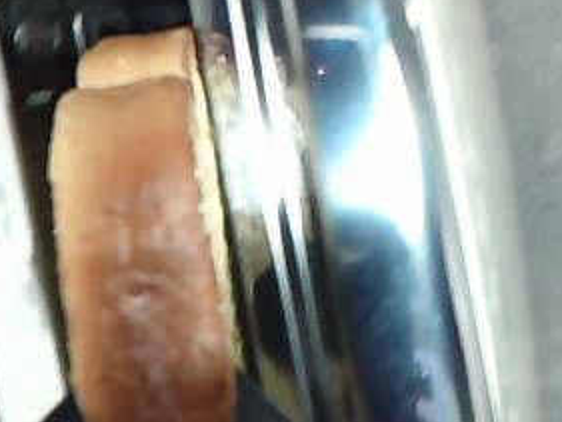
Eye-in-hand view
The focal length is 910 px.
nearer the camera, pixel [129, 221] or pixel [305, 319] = Pixel [129, 221].
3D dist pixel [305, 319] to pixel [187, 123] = 5.8cm.
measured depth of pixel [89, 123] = 9.6cm.
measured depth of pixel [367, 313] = 14.5cm.
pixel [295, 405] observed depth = 15.1cm.
